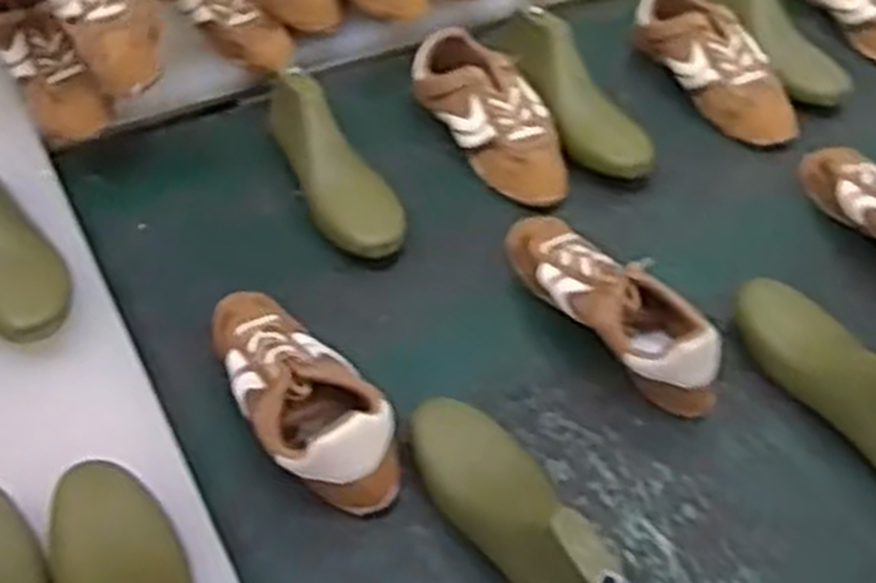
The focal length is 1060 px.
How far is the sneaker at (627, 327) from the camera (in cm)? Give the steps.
Opposite edges: (516, 222), (714, 403)
Physical span across the line of sight ≈ 24.1 cm
Apparent span = √((714 - 516)² + (403 - 222)²) = 268 px
Distance from the camera = focal length · physical span / apparent span = 1060 · 24.1 / 268 = 95.3 cm
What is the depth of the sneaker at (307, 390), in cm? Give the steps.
Opposite edges: (211, 329), (400, 487)
Physical span across the line of sight ≈ 20.5 cm
Apparent span = √((400 - 211)² + (487 - 329)²) = 246 px
Distance from the camera = focal length · physical span / apparent span = 1060 · 20.5 / 246 = 88.3 cm
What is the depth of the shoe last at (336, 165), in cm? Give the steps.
Opposite edges: (272, 79), (394, 256)
Physical span across the line of sight ≈ 21.9 cm
Apparent span = √((394 - 272)² + (256 - 79)²) = 215 px
Distance from the camera = focal length · physical span / apparent span = 1060 · 21.9 / 215 = 108.0 cm
